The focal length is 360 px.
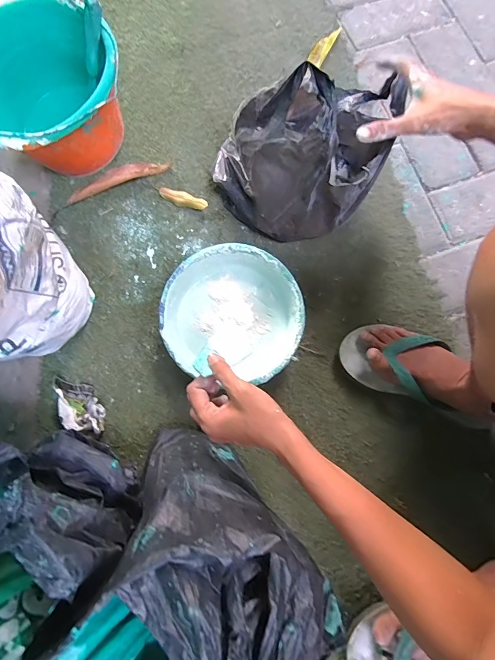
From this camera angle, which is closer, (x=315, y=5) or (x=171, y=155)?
(x=171, y=155)

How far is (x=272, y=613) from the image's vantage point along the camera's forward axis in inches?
11.45

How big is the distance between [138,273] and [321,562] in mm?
500

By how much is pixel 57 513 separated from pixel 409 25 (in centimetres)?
98.3

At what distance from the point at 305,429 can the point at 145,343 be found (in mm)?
276

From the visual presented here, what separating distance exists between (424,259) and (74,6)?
2.143 ft

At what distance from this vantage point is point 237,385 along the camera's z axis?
362mm

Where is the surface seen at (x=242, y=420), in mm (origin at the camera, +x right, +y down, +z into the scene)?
(-6, 87, 359)

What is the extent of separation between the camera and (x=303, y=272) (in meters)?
0.590

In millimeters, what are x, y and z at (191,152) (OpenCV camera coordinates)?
(-101, -316, 613)

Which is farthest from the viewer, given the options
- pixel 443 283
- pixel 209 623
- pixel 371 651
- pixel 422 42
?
pixel 422 42

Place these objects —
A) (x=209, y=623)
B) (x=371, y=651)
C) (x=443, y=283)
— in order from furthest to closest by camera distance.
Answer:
(x=443, y=283) → (x=371, y=651) → (x=209, y=623)

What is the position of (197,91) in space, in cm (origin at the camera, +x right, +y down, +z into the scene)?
(-9.5, -44.6, 63.9)

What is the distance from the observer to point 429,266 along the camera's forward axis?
605 mm

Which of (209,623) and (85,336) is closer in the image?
(209,623)

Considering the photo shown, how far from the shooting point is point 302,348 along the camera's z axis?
1.865ft

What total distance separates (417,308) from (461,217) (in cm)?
18.3

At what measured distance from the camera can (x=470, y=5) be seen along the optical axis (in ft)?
2.274

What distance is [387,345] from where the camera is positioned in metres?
0.539

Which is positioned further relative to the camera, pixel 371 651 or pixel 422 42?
pixel 422 42

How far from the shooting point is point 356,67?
2.159 ft

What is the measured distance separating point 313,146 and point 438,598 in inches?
17.23

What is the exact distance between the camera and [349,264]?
23.57 inches
